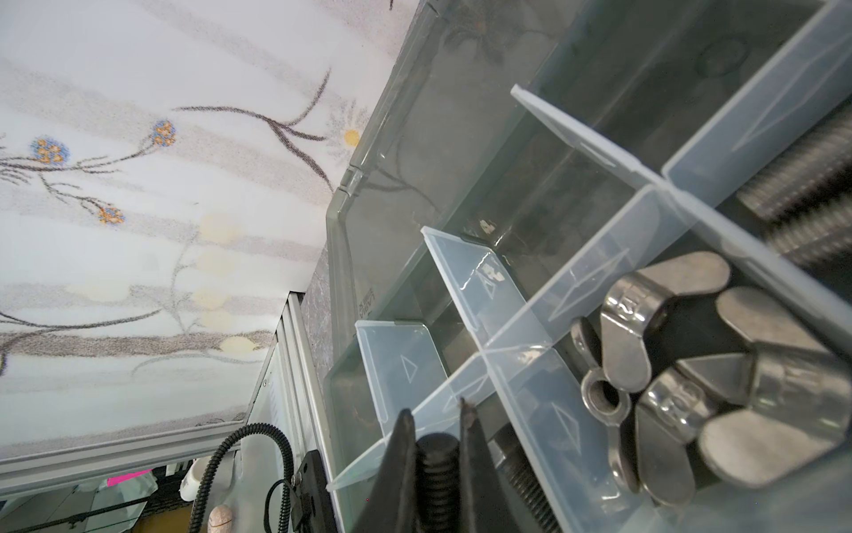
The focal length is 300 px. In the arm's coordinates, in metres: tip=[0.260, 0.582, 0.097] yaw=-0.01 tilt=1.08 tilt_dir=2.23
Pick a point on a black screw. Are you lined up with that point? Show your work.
Black screw: pixel (437, 465)
Spot straight below the gripper: (553, 402)
Error right in the picture ≈ 0.019 m (measured in the arm's xy plane; from this camera angle, the point appears left of the landing spot)
Error up in the picture ≈ -0.002 m
Picture right, in the arm's axes = (cos(yaw), sin(yaw)) = (cos(-0.01), sin(-0.01)) = (1.000, -0.010)
Picture up, in the arm's axes = (-sin(yaw), cos(yaw)) = (0.010, 1.000)
Move = error right × picture right + error up × picture up = 0.019 × (1.000, -0.010) + (-0.002) × (0.010, 1.000) = (0.019, -0.002) m
Goal = tip + move = (0.260, 0.582) + (0.019, -0.002) = (0.279, 0.580) m
Distance to move = √(0.019² + (-0.002)²) = 0.019 m
Lined up (within 0.02 m)? 0.019 < 0.02, so yes
